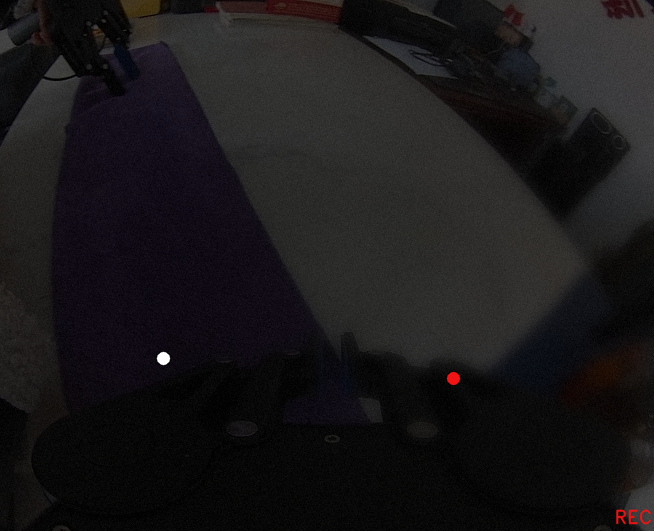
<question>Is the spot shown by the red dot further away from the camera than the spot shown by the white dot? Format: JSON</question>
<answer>{"result": false}</answer>
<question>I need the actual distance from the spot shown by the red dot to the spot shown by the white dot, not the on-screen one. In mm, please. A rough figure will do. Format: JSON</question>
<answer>{"result_mm": 133}</answer>
